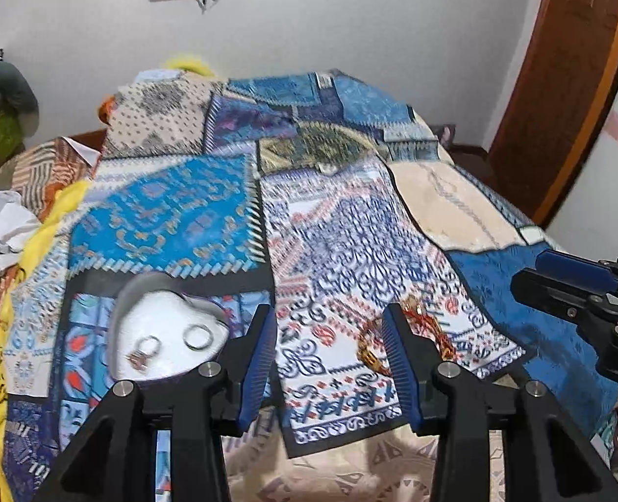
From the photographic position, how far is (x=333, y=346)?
0.639 feet

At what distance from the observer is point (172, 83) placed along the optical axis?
0.54 metres

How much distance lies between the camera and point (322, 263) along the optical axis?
9.54 inches

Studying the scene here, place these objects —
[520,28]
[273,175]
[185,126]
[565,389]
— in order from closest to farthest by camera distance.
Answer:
[565,389] < [273,175] < [185,126] < [520,28]

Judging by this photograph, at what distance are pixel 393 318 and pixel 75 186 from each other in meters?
0.61

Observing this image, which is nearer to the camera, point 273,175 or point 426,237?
point 426,237

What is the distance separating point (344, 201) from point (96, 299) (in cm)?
26.4

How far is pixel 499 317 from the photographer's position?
0.21 meters

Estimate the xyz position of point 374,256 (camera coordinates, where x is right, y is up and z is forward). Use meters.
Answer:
(0.054, -0.005, 0.244)

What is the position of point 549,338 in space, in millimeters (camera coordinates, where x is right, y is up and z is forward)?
(189, -74, 176)

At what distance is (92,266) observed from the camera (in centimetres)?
23.7

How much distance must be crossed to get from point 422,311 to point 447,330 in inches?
0.97

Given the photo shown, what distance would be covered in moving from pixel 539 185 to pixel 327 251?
190.1 cm

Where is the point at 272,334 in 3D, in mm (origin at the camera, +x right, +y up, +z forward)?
(-14, -32, 114)

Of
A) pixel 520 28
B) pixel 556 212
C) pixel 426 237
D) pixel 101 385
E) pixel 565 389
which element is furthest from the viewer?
pixel 520 28

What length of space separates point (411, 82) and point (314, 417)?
183.4cm

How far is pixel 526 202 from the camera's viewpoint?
157.4cm

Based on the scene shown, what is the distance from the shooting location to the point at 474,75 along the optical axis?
1521mm

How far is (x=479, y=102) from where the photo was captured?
1689mm

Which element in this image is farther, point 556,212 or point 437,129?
point 437,129

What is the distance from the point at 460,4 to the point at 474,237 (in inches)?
69.30

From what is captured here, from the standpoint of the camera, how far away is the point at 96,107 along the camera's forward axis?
111.5 centimetres

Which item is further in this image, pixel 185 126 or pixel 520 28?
pixel 520 28
